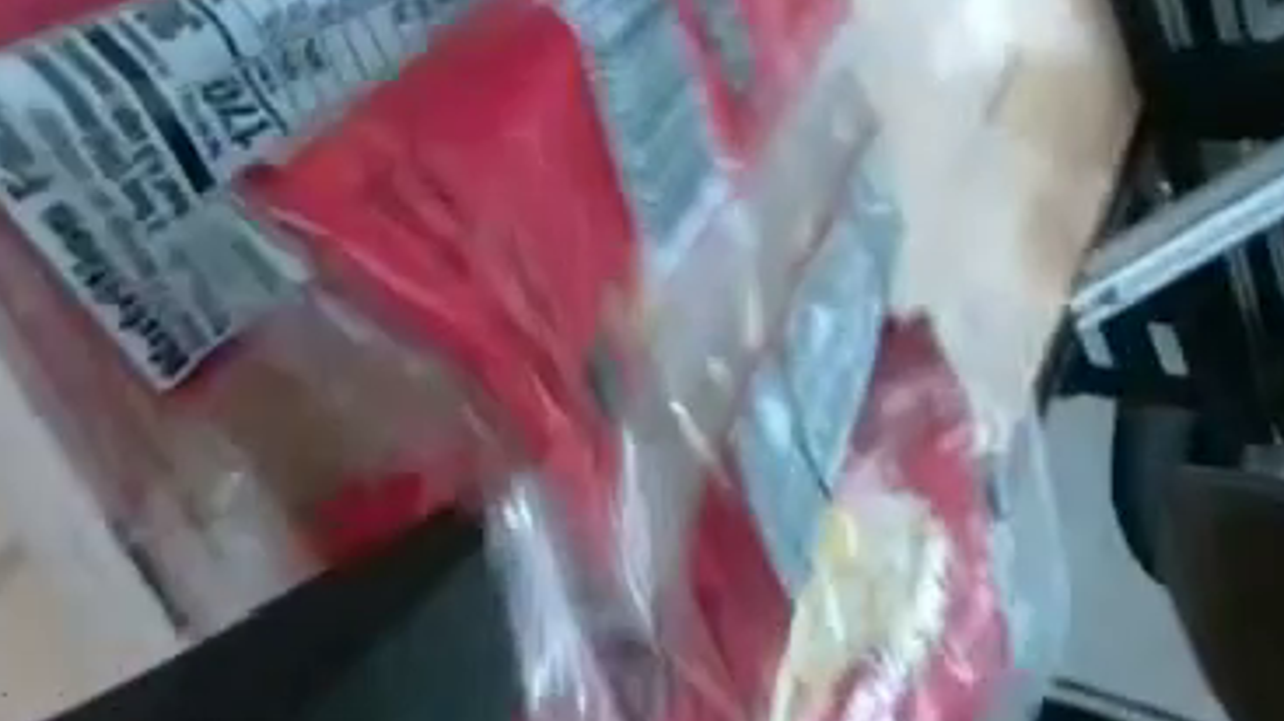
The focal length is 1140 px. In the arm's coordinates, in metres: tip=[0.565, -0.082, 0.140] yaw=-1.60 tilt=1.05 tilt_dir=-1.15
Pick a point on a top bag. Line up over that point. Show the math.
Top bag: at (491, 145)
Going straight down, the gripper lands at: (358, 489)
Gap right in the picture ≈ 0.003 m
Gap up in the picture ≈ 0.043 m
Picture right, in the arm's axes = (cos(yaw), sin(yaw)) = (cos(-1.60), sin(-1.60)) = (-0.029, -1.000)
Picture up, in the arm's axes = (-sin(yaw), cos(yaw)) = (1.000, -0.029)
Move = gap right * picture right + gap up * picture up = 0.003 * (-0.029, -1.000) + 0.043 * (1.000, -0.029) = (0.043, -0.004) m
Target = tip + move = (0.565, -0.082) + (0.043, -0.004) = (0.608, -0.086) m
Length of the move = sqrt(0.043^2 + (-0.004)^2) = 0.043 m
Lined up before the move (within 0.02 m)? 0.043 >= 0.02, so no
